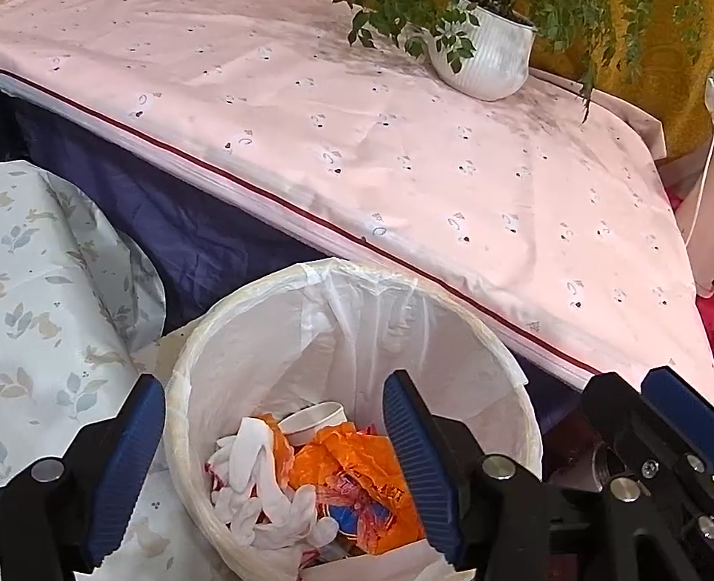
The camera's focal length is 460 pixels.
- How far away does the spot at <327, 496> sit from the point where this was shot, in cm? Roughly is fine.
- 37 cm
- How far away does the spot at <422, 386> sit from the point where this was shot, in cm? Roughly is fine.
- 40 cm
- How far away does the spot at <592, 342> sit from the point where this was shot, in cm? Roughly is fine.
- 35 cm
